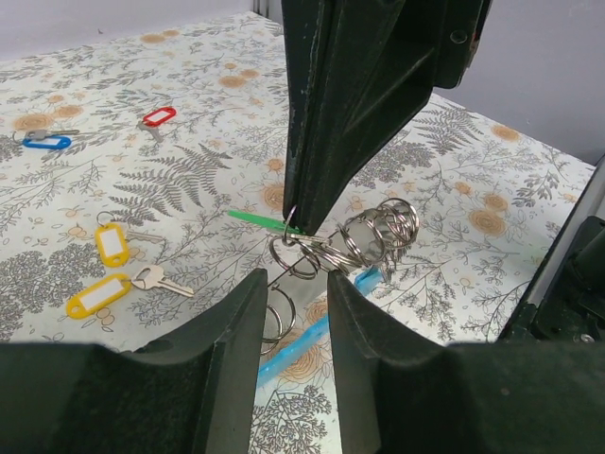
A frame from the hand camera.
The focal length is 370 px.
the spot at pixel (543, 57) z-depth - 53.8cm
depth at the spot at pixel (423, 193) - 41.7cm
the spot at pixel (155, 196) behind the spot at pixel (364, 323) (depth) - 27.6cm
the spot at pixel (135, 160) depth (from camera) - 40.1cm
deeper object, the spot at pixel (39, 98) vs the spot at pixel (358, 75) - the spot at pixel (39, 98)
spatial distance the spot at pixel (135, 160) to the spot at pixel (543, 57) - 58.4cm
